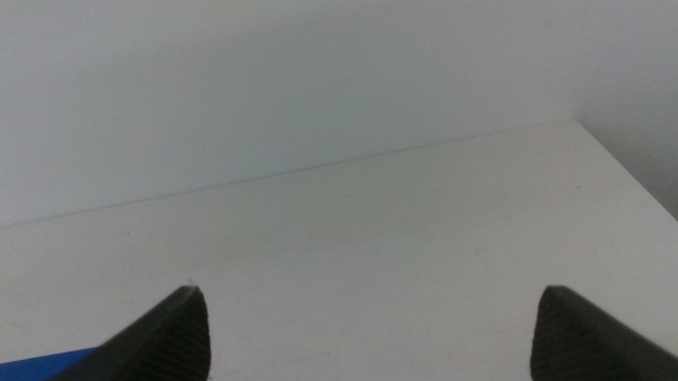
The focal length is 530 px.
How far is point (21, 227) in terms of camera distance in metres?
0.695

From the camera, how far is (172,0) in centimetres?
57.3

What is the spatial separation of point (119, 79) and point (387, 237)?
0.367m

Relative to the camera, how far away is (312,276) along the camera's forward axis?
456 mm

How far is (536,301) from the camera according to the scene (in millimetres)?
371

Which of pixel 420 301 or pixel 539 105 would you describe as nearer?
pixel 420 301

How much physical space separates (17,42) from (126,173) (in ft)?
0.616

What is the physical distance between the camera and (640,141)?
2.080 ft

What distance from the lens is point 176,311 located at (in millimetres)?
102

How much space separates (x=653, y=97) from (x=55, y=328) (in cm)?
66.1

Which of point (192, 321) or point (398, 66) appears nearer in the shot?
point (192, 321)

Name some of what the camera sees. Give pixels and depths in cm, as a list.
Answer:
- mat (34, 370): 42.5 cm

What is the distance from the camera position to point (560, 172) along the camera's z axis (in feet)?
1.714

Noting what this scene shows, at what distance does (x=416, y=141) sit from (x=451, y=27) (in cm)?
13.6

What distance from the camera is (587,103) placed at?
2.019 feet

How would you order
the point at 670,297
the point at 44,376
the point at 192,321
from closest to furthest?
the point at 192,321, the point at 670,297, the point at 44,376

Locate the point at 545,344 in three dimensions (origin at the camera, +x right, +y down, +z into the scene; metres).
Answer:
(0.043, 0.032, 0.112)

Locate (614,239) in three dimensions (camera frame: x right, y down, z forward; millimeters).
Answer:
(210, 37, 412)
